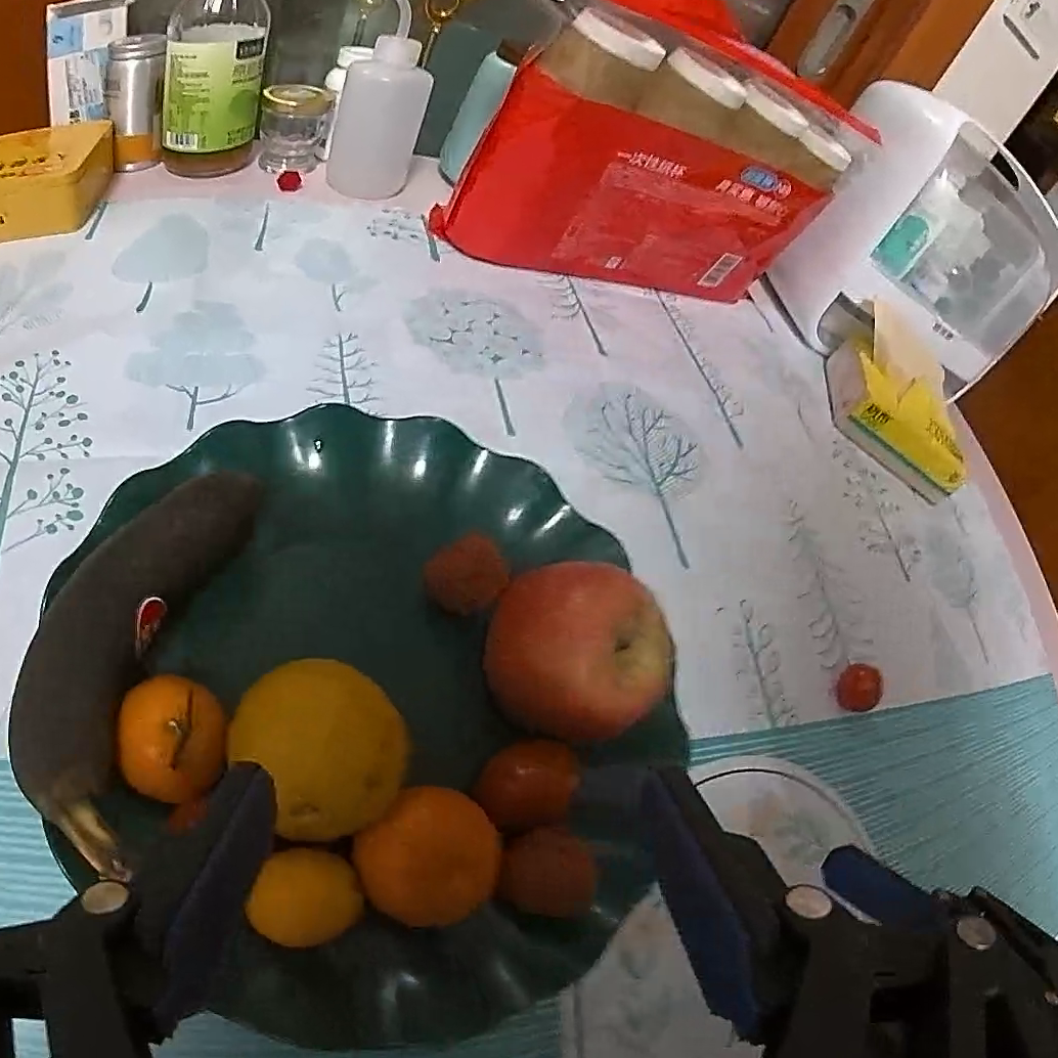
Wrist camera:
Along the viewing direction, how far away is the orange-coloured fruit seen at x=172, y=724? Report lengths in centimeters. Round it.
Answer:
17
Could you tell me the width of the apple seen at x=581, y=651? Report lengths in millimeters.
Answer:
67
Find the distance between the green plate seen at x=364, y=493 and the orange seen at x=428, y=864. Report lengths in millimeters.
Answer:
153
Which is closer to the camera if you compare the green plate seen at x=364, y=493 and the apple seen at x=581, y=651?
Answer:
apple
